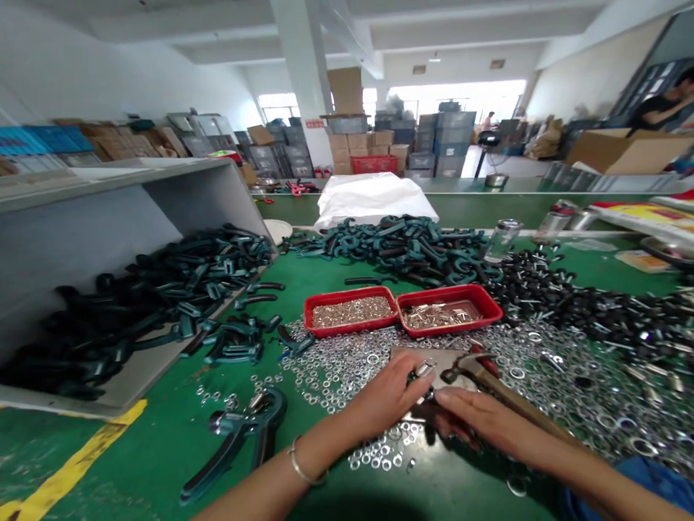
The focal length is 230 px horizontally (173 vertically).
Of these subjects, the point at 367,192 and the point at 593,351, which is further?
the point at 367,192

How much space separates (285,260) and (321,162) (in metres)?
4.470

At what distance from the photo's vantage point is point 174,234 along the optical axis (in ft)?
2.351

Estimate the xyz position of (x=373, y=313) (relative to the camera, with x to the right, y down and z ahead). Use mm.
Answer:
(63, 167, 520)

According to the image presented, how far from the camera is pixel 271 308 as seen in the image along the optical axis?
61.5 centimetres

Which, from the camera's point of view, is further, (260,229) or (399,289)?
(260,229)

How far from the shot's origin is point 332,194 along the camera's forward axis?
954mm

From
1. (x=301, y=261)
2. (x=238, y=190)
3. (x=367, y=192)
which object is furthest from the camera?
(x=367, y=192)

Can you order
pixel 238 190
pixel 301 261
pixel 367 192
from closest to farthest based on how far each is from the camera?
pixel 238 190 < pixel 301 261 < pixel 367 192

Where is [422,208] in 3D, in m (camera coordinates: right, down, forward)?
(0.299, -0.272, 0.864)

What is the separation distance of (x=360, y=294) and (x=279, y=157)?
16.988 feet

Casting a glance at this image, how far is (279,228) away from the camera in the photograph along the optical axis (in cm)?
110.1

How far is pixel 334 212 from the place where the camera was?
81.6 centimetres

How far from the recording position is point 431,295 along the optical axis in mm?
501

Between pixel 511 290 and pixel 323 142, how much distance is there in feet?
14.493

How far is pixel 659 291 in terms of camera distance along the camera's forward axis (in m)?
0.486

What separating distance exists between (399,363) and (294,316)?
1.168 ft

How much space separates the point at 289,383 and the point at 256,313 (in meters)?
0.246

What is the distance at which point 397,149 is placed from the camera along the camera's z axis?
4.094m

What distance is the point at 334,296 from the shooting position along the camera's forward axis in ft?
1.804

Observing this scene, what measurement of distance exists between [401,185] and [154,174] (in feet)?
2.494

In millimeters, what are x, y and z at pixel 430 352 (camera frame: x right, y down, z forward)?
(165, 245, 415)
